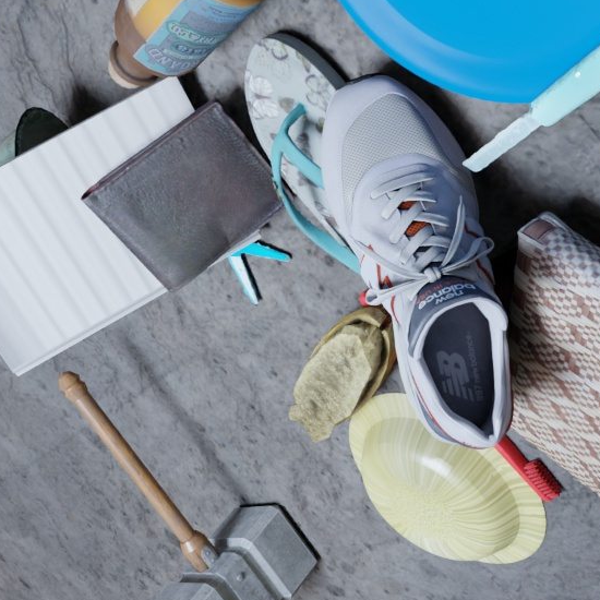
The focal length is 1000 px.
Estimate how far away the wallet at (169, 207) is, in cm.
72.1
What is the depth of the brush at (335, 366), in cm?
79.4
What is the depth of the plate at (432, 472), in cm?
82.2
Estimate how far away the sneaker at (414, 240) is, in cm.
58.3
